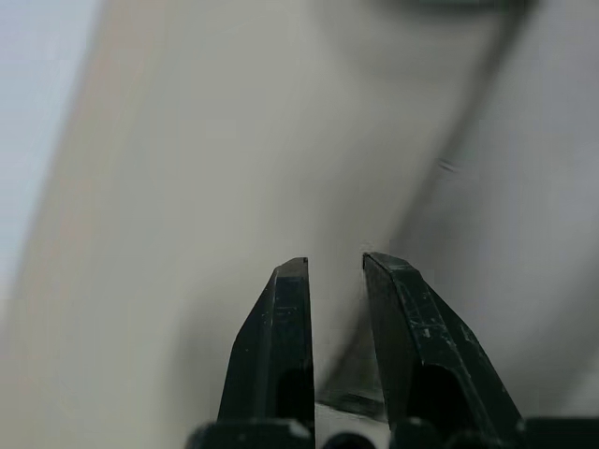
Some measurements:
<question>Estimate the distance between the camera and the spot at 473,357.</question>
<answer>roughly 0.06 metres</answer>
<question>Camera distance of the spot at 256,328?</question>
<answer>roughly 0.07 metres</answer>
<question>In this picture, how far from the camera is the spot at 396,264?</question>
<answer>roughly 0.09 metres</answer>
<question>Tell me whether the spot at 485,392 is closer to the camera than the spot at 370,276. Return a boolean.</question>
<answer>true</answer>
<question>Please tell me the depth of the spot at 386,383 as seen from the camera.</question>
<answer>roughly 0.08 metres</answer>
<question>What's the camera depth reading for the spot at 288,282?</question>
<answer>roughly 0.08 metres</answer>
